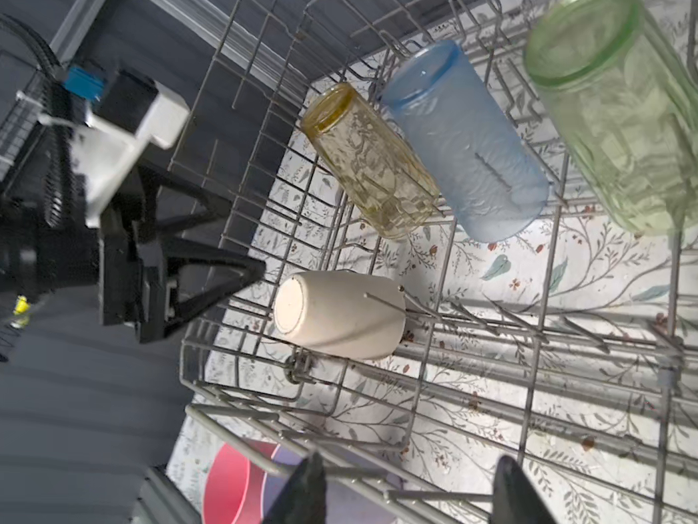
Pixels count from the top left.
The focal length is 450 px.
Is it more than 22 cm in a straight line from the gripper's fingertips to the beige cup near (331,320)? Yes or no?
Yes.

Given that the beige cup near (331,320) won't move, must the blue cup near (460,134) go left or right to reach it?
left

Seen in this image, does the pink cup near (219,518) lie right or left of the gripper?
left

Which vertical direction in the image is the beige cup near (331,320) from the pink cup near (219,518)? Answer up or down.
up

